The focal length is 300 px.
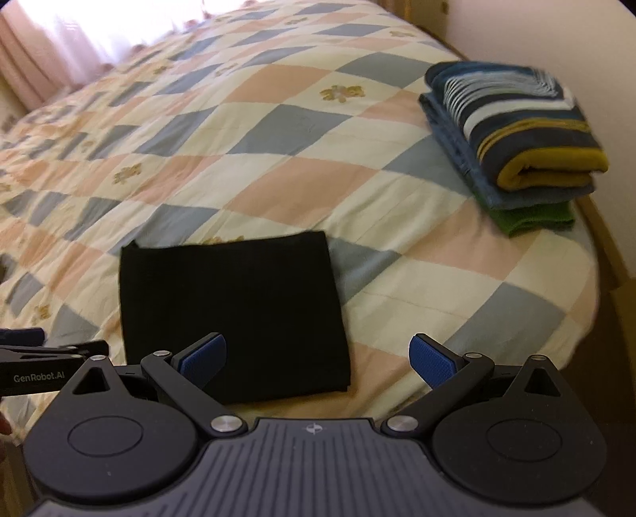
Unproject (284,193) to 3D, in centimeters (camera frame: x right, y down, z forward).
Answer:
(-4.8, -11.4, 42.0)

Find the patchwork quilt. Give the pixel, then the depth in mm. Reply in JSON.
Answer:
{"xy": [278, 139], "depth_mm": 468}

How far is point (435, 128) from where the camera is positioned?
0.415m

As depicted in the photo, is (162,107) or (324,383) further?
(162,107)

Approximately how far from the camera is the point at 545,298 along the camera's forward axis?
0.308 metres

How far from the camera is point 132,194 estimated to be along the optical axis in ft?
1.642

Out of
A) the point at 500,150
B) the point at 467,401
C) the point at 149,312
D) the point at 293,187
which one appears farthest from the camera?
the point at 293,187

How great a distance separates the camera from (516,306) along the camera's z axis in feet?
1.006

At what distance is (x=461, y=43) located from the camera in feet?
4.070

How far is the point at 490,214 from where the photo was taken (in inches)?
14.50

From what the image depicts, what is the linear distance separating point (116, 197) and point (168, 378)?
1.976 feet

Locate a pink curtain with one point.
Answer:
(48, 52)

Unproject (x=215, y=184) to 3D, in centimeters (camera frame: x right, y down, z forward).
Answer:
(-16.9, -14.4, 45.6)

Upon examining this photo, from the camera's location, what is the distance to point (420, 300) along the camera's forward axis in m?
0.337

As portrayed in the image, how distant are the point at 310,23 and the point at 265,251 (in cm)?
81.6

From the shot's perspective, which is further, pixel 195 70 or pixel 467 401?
pixel 195 70

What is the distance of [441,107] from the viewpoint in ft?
1.213

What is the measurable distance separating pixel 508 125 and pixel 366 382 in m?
0.342

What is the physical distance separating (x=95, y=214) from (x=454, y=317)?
683mm
